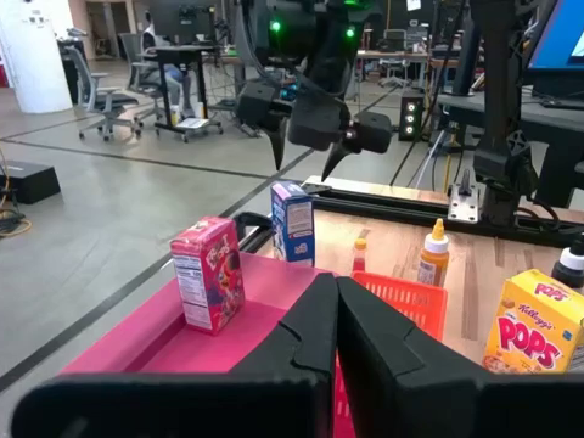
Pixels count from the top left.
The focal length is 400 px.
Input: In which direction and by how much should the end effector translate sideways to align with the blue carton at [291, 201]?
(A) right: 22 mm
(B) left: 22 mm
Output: (B)
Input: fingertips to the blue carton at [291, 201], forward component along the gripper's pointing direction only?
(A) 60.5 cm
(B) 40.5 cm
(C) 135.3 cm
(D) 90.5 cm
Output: (B)
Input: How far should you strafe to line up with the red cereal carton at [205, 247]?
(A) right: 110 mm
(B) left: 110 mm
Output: (B)
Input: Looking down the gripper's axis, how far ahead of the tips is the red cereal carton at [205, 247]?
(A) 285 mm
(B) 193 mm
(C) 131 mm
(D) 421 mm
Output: (A)
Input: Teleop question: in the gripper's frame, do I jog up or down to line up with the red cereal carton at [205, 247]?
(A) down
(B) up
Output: (A)
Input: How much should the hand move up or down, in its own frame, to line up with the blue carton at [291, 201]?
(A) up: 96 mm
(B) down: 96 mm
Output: (B)
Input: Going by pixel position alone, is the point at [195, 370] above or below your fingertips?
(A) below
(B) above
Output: (A)
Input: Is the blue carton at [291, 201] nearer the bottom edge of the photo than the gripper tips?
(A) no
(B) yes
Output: (A)
